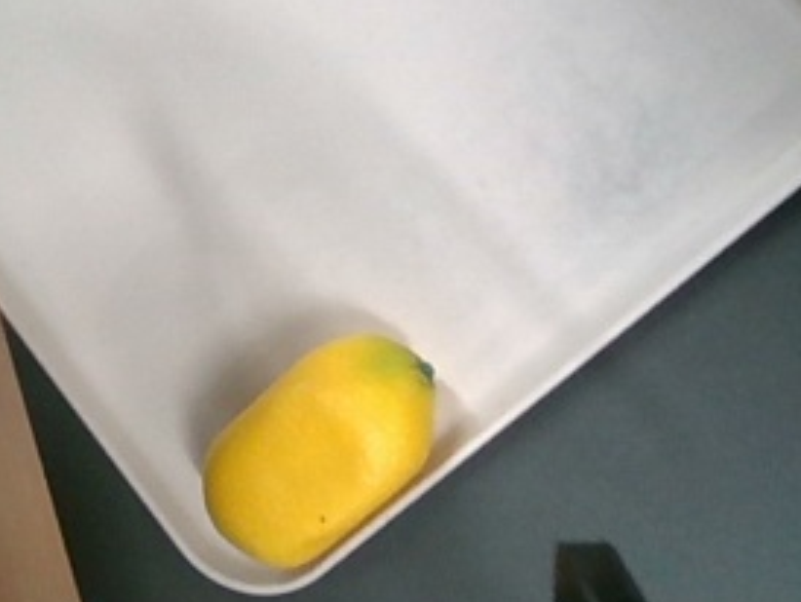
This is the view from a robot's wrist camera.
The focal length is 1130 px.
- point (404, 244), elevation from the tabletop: 0 mm
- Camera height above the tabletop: 366 mm
